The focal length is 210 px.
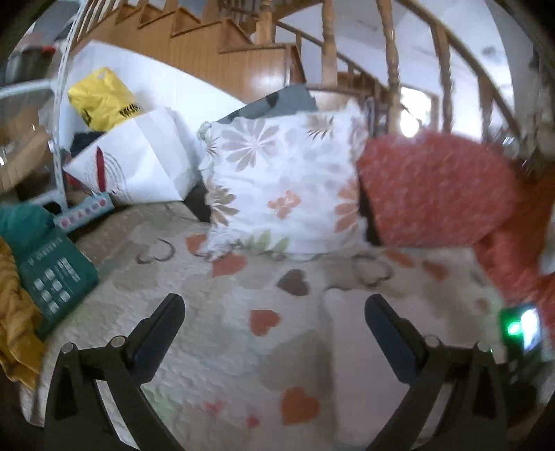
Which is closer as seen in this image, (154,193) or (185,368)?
(185,368)

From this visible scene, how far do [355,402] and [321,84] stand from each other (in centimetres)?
77.7

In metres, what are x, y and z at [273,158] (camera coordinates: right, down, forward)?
(-0.004, -0.183, 0.506)

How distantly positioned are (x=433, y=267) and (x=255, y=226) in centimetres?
50.0

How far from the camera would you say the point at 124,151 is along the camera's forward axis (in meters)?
0.488

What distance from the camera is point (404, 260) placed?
1.635 ft

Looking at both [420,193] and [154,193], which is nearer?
[420,193]

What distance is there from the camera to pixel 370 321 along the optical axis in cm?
9.7

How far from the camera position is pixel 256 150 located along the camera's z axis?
517 mm

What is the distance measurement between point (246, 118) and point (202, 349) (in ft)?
1.889

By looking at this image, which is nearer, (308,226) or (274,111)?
(308,226)

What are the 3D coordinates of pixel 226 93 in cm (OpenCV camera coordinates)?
(-17.2, -49.4, 62.5)

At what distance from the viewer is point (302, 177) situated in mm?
493

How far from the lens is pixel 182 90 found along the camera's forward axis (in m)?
0.632

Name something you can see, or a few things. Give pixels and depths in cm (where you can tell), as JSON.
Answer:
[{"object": "teal box", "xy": [52, 277]}, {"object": "green light", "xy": [513, 329]}, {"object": "wooden staircase", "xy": [242, 45]}, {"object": "white paper bag", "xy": [138, 166], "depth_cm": 53.6}, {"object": "yellow bag", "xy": [100, 97]}, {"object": "orange-red cushion", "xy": [433, 194], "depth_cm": 50.2}]

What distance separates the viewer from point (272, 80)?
58.4 cm

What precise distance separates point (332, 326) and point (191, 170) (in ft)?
2.145

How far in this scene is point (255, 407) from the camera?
0.211 m
